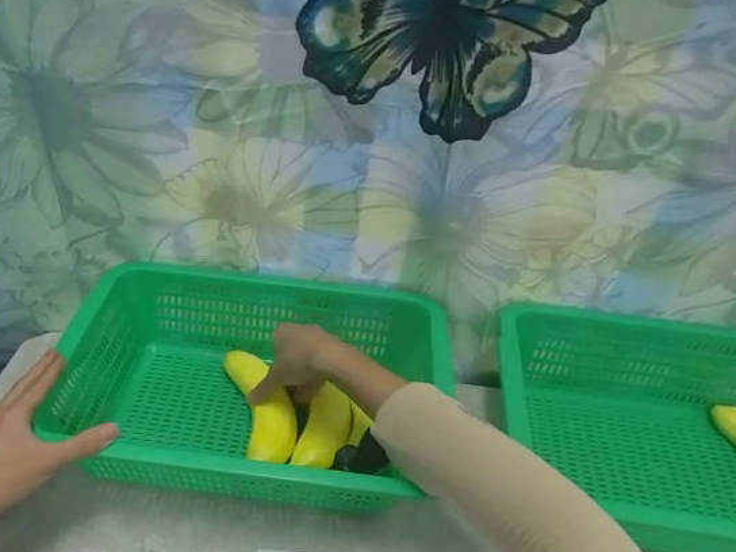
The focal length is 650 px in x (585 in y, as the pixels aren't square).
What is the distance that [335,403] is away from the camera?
616 mm

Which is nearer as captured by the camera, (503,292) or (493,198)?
(493,198)

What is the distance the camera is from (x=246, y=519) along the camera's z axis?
1.745 feet

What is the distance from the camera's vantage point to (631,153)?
1.895 feet

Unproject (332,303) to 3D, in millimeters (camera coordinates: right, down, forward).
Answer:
(-37, 31, 671)

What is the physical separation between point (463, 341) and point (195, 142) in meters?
0.343

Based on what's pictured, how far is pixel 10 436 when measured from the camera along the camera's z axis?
0.431 m

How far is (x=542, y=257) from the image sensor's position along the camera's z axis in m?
0.646

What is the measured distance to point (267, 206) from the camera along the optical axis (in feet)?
2.018

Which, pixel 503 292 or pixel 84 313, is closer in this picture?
pixel 84 313

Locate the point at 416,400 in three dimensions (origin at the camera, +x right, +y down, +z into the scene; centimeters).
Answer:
(3.4, 9.8, 45.6)

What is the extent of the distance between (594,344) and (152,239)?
1.534ft

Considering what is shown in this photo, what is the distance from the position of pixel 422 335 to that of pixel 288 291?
14.4cm

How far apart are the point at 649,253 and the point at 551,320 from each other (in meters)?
0.114

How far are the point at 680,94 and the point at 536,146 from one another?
0.338 ft

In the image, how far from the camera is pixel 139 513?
0.520 metres

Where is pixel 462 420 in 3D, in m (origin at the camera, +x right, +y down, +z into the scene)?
(0.062, 0.108, 0.435)

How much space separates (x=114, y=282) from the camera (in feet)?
2.019

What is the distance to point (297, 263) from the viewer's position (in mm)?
659

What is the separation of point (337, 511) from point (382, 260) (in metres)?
0.269
